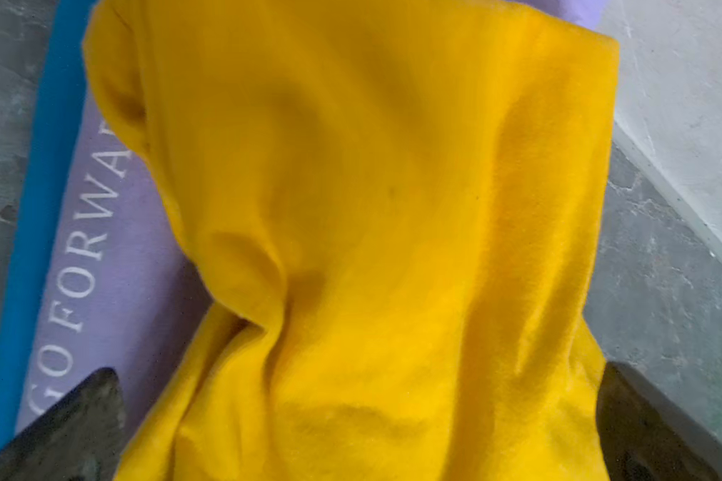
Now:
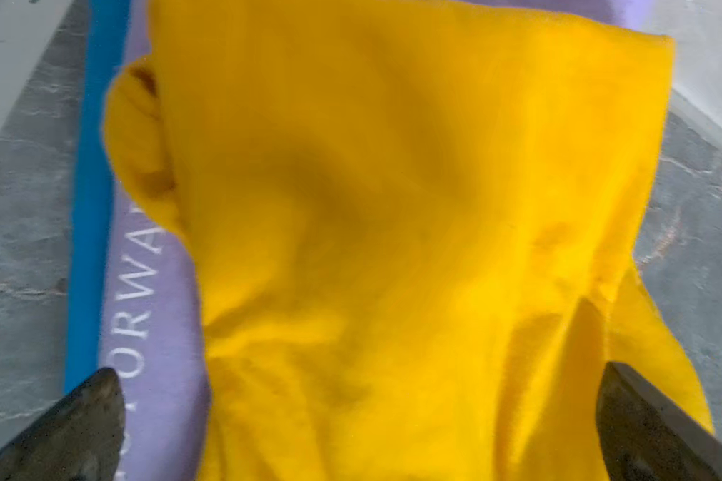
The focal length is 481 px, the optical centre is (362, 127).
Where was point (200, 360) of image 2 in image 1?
[155, 289]
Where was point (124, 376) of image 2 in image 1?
[75, 298]
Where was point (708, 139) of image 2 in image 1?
[631, 160]
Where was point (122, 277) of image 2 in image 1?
[83, 196]
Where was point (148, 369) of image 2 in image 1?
[99, 291]
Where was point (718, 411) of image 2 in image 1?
hidden
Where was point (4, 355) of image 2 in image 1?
out of view
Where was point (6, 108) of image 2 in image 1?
out of view
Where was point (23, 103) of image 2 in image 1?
out of view
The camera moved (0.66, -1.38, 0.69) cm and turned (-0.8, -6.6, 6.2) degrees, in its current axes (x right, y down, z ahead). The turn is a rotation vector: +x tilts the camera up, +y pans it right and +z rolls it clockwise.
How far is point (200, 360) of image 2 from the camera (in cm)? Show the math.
In image 1: (155, 289)
Lens distortion: small, but non-square pixels can throw off triangulation
Depth by eye ~ 12.1 cm
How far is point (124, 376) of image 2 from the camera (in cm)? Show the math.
In image 1: (75, 298)
Lens distortion: small, but non-square pixels can throw off triangulation
Depth by eye ~ 11.7 cm
